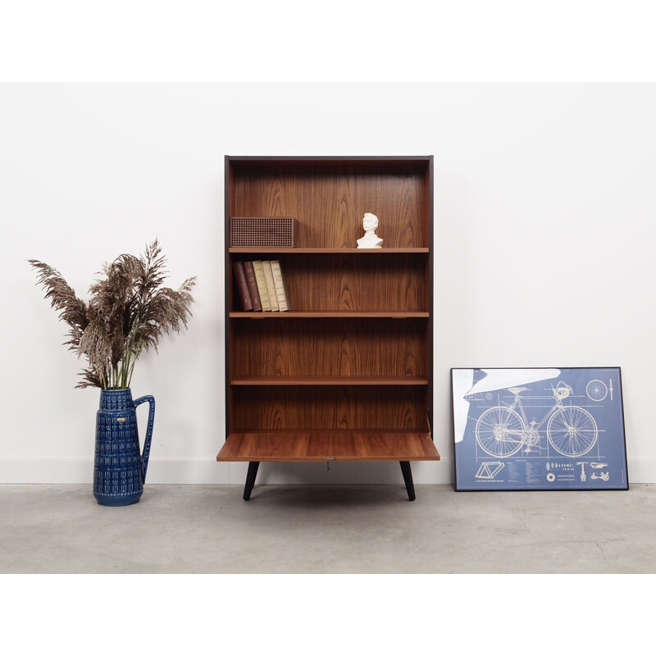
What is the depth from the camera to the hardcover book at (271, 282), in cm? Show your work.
Opposite edges: (265, 260), (275, 311)
Actual size across the line of sight ≈ 30.2 cm
Size in the image = √((275 - 265)² + (311 - 260)²) = 52 px
Focal length ≈ 660 px
Depth = focal length × actual size / size in the image = 660 × 30.2 / 52 = 383.3 cm
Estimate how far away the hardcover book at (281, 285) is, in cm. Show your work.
Opposite edges: (275, 260), (284, 311)
Actual size across the line of sight ≈ 30.4 cm
Size in the image = √((284 - 275)² + (311 - 260)²) = 52 px
Depth = focal length × actual size / size in the image = 660 × 30.4 / 52 = 385.8 cm
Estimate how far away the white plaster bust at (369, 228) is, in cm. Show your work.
Opposite edges: (369, 212), (369, 248)
Actual size across the line of sight ≈ 21.2 cm
Size in the image = 248 - 212 = 36 px
Depth = focal length × actual size / size in the image = 660 × 21.2 / 36 = 388.7 cm
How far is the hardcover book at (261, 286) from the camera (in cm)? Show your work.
Opposite edges: (256, 260), (267, 311)
Actual size across the line of sight ≈ 30.2 cm
Size in the image = √((267 - 256)² + (311 - 260)²) = 52 px
Depth = focal length × actual size / size in the image = 660 × 30.2 / 52 = 383.3 cm
